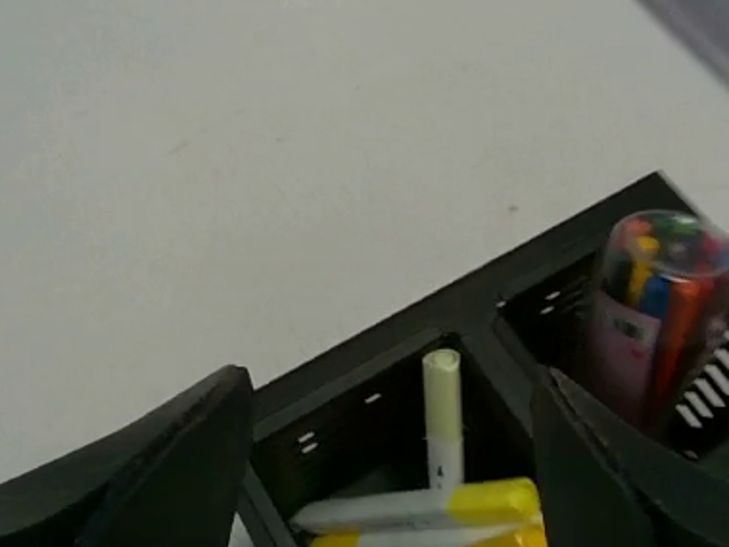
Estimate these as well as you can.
How far is the black organizer seen at (338, 425) from my fingertips (centimeters)? Leave out the unit. Answer: 10.9
